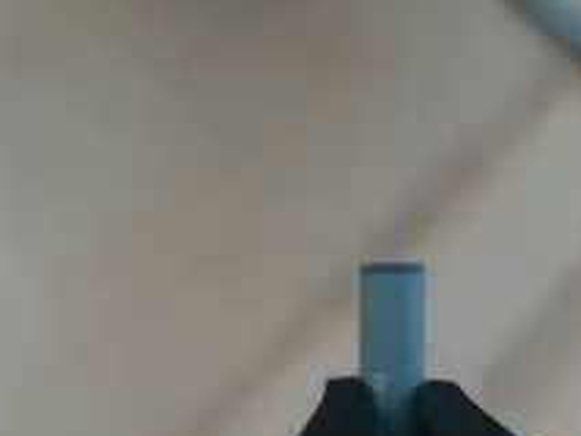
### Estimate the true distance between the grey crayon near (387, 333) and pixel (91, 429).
13.9 cm

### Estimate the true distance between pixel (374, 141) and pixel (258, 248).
4.6 cm

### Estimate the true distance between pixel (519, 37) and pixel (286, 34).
7.2 cm

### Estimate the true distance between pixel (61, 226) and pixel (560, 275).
14.2 cm

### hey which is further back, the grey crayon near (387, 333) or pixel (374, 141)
pixel (374, 141)

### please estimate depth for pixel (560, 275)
26.0 cm

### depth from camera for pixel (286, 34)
25.1 cm

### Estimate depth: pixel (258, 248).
23.9 cm

